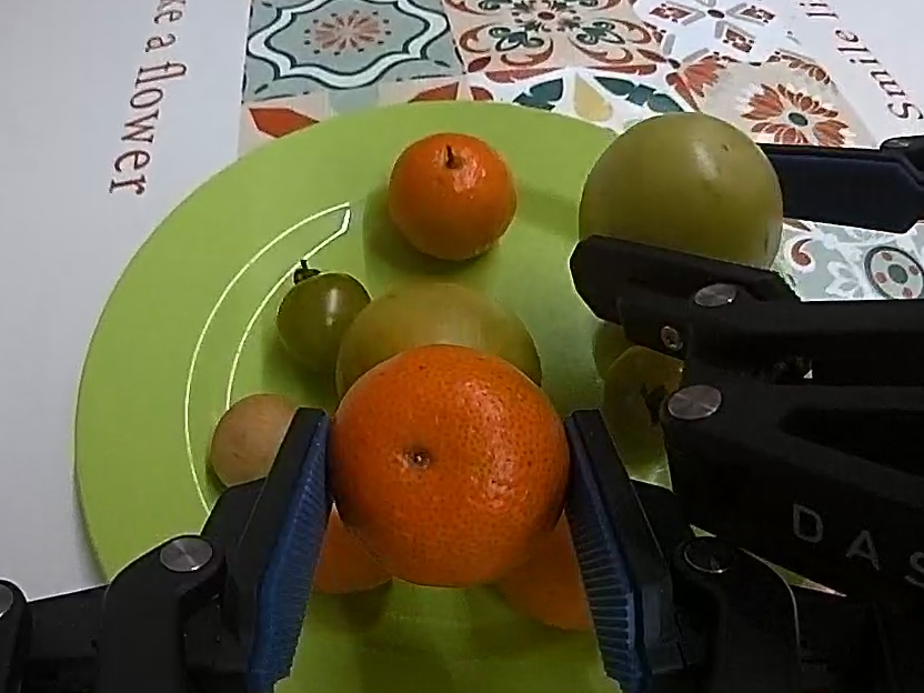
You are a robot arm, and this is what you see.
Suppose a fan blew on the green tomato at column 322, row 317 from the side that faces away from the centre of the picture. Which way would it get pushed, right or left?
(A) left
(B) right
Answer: B
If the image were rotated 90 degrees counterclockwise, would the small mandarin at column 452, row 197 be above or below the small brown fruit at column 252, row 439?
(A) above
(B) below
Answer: A
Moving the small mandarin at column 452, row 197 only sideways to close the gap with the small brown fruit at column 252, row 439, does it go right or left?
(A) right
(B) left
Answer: B
